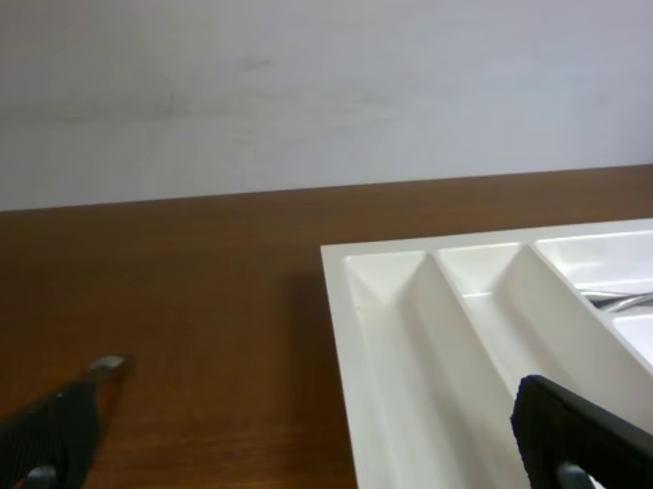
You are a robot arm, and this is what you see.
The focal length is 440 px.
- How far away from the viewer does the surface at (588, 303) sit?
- Its depth is about 310 mm.
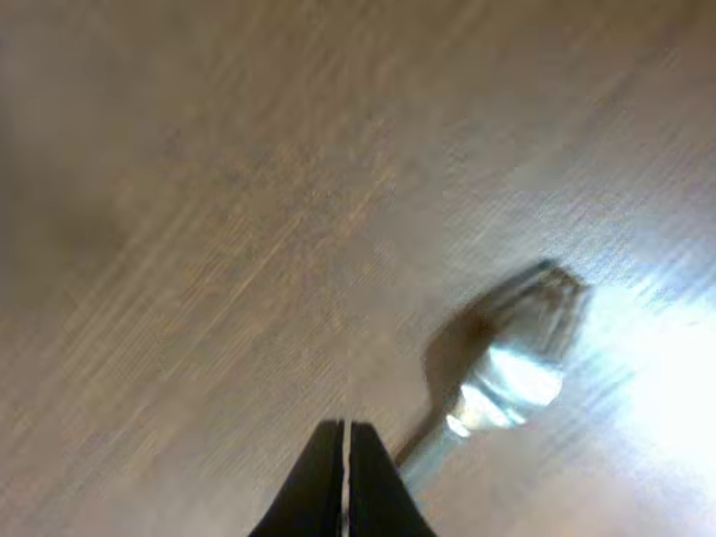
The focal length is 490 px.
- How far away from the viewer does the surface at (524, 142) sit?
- Its depth is about 177 mm.
